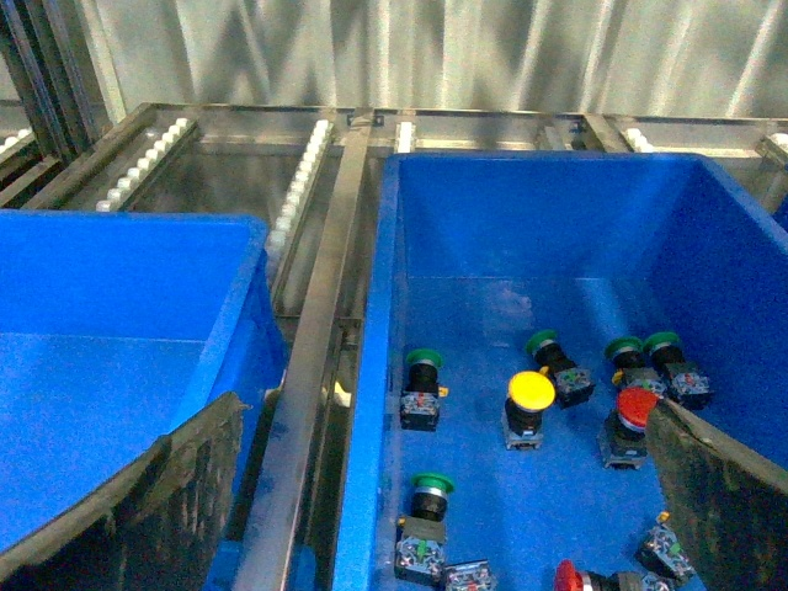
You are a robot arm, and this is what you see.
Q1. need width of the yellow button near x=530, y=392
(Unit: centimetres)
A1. From the image, the width of the yellow button near x=530, y=392 is estimated at 4 centimetres.

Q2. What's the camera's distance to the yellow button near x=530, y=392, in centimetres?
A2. The camera is separated from the yellow button near x=530, y=392 by 42 centimetres.

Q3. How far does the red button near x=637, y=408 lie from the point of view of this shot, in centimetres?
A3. In this image, the depth of the red button near x=637, y=408 is roughly 40 centimetres.

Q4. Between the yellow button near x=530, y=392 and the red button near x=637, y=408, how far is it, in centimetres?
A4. The actual distance between the red button near x=637, y=408 and the yellow button near x=530, y=392 is close to 9 centimetres.

